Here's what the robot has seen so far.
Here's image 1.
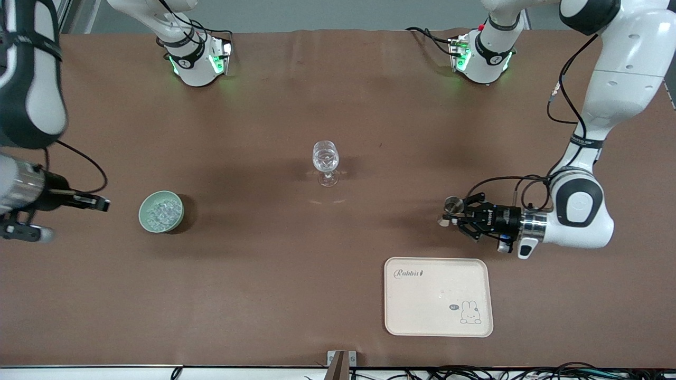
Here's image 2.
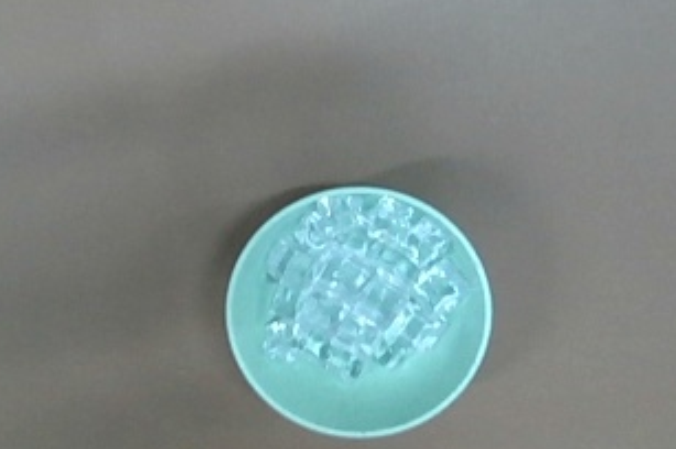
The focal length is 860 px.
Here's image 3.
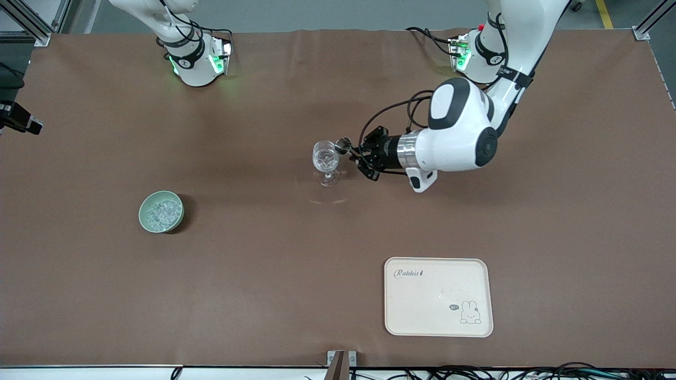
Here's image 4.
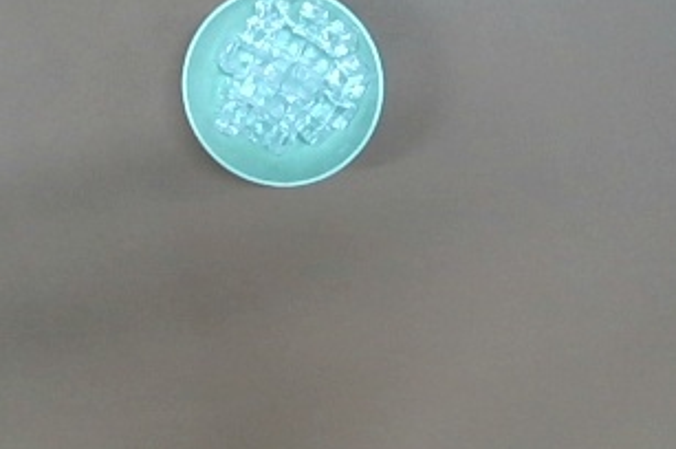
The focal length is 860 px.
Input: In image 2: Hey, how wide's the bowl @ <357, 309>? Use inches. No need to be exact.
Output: 5 inches
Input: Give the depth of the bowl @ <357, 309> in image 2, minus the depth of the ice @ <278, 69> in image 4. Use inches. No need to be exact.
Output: -5 inches
